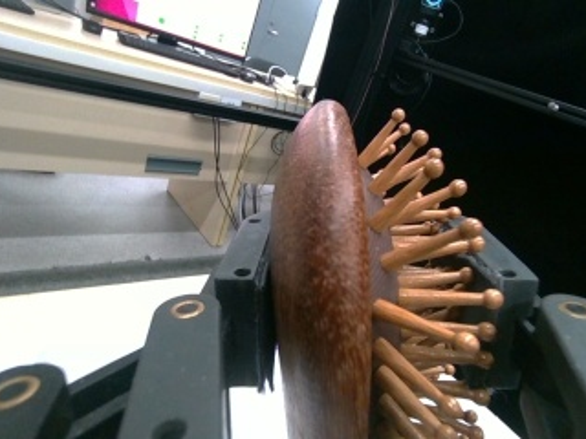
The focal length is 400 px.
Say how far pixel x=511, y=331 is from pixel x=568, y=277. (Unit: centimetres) 120.3cm
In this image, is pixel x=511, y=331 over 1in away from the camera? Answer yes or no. yes
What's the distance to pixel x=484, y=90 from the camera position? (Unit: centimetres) 113.0cm
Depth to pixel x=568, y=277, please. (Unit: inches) 41.0in
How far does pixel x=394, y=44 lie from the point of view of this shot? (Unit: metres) 1.323m
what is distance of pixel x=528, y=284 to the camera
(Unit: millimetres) 78mm
